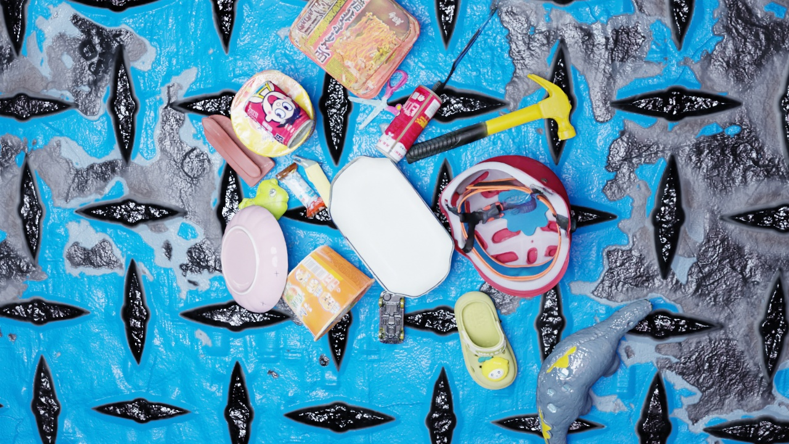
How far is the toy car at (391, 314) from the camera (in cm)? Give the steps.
Opposite edges: (391, 293), (390, 343)
Real size across the view ≈ 9.4 cm
Size in pixels = √((391 − 390)² + (343 − 293)²) = 50 px
Focal length ≈ 570 px
Depth = focal length × real size ÷ size in pixels = 570 × 9.4 ÷ 50 = 107.2 cm
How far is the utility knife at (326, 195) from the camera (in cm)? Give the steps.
Opposite edges: (299, 157), (347, 237)
Real size across the view ≈ 17.1 cm
Size in pixels = √((347 − 299)² + (237 − 157)²) = 93 px
Depth = focal length × real size ÷ size in pixels = 570 × 17.1 ÷ 93 = 104.8 cm
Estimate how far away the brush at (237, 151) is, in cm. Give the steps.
Opposite edges: (204, 117), (263, 176)
Real size across the view ≈ 15.1 cm
Size in pixels = √((263 − 204)² + (176 − 117)²) = 83 px
Depth = focal length × real size ÷ size in pixels = 570 × 15.1 ÷ 83 = 103.7 cm
